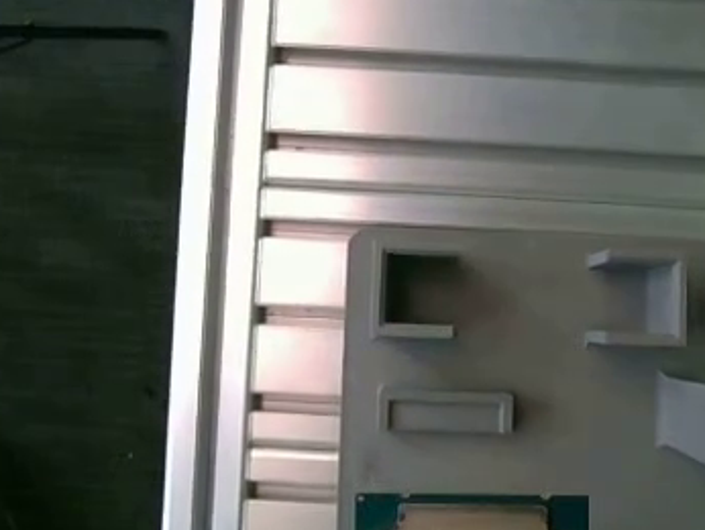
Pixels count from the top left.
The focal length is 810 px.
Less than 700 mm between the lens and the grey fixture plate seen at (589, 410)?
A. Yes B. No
A
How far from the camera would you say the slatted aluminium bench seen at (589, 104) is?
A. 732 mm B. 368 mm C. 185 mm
B
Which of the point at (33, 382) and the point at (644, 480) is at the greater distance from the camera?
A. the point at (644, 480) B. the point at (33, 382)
B
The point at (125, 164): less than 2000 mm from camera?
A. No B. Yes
B
